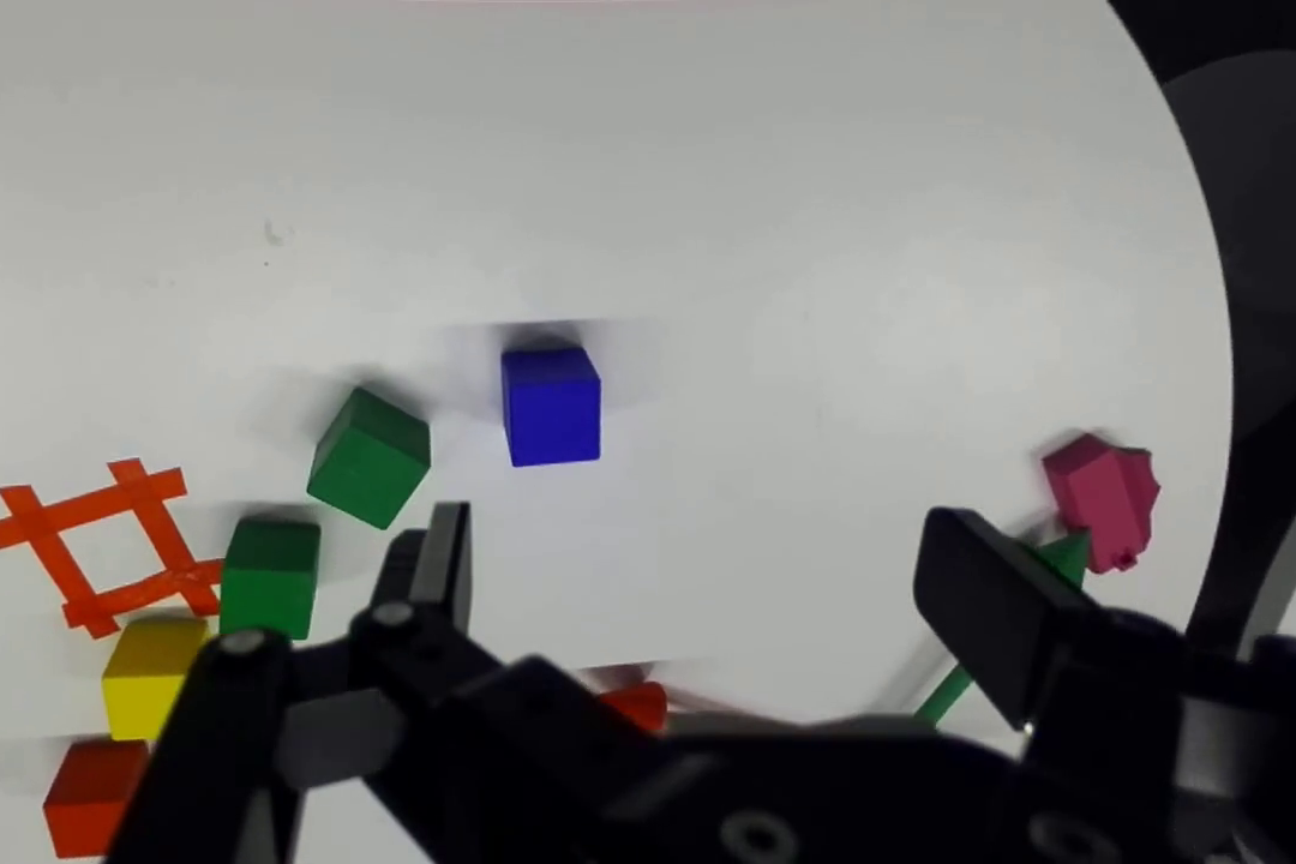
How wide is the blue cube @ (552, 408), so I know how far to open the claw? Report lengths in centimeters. 5.2 cm
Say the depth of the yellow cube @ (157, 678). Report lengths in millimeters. 477 mm
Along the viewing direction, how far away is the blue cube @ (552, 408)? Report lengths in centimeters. 43.9 cm
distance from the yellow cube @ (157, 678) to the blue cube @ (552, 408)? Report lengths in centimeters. 27.9 cm
